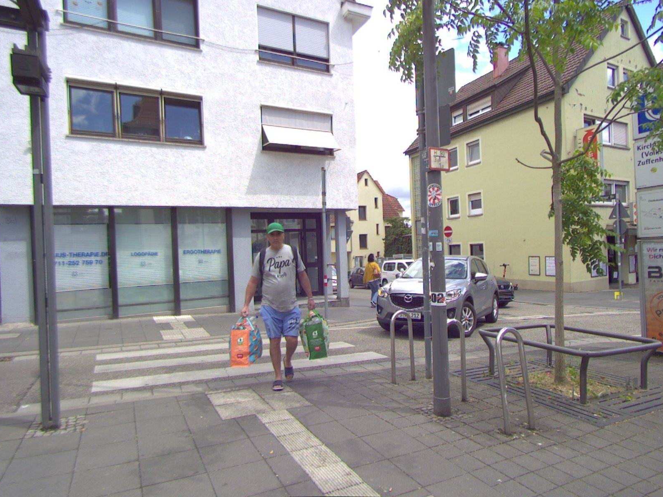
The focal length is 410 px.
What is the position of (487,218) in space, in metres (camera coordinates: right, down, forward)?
(8.57, -1.59, 22.36)

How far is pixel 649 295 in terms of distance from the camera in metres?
6.29

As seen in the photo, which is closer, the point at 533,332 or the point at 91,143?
the point at 533,332

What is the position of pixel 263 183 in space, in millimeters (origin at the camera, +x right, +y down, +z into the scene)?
(-1874, -1728, 11335)

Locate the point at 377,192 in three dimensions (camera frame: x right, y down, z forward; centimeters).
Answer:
(509, -592, 4482)

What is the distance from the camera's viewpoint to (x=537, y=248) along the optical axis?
19.5 metres

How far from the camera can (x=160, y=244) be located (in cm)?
1045

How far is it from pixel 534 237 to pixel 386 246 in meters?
23.4

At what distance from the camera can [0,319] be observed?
8798mm

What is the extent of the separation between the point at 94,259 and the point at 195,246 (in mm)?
2321

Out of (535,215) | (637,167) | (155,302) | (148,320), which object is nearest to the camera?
(637,167)

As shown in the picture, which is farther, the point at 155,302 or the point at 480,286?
the point at 155,302

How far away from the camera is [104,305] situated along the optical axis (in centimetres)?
989

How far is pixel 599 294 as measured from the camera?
16024mm

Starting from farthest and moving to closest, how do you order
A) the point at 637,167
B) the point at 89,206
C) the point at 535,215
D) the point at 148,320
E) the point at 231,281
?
the point at 535,215 → the point at 231,281 → the point at 89,206 → the point at 148,320 → the point at 637,167

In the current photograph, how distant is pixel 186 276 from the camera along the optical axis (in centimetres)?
1073

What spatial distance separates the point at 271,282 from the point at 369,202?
40401 mm

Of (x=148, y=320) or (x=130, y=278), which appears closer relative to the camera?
(x=148, y=320)

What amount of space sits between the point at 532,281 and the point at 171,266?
1679cm

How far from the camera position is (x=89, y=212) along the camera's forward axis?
9.72m

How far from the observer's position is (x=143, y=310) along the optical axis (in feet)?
33.1

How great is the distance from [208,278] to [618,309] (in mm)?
11990

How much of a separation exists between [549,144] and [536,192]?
16.5m
